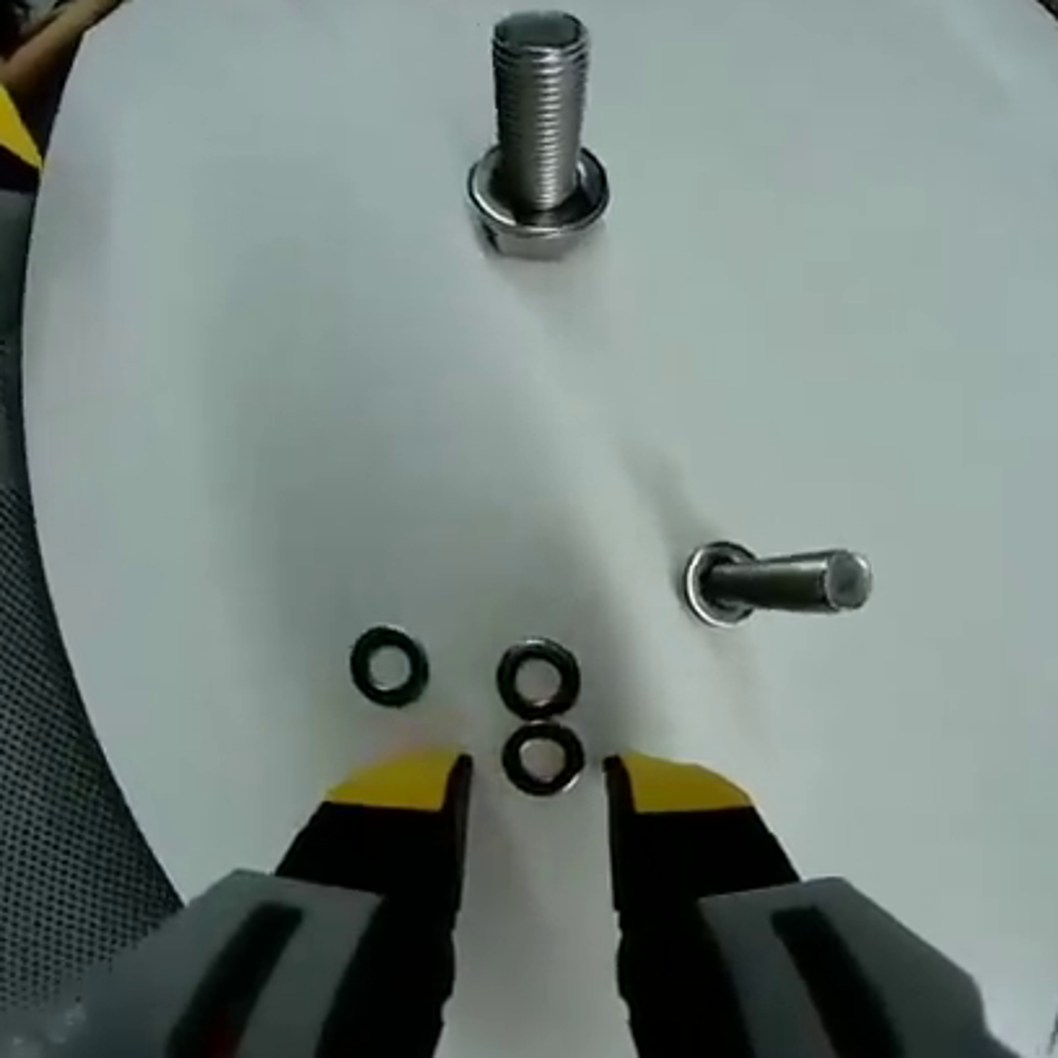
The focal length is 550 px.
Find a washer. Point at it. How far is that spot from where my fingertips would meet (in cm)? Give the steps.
Where the fingertips would meet: pixel (559, 743), depth ≈ 12.8 cm
Washer: pixel (385, 639), depth ≈ 12.7 cm
Ahead = object depth − fingertip depth = 12.7 − 12.8 = -0.1 cm
Right of the fingertips ≈ -4.2 cm
Down from the fingertips ≈ -2.7 cm
Distance = √(ahead² + right² + down²) = √((-0.1)² + (-4.2)² + (-2.7)²) = 5.0 cm
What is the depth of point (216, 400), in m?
0.137
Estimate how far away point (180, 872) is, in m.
0.121
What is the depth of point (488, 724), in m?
0.125
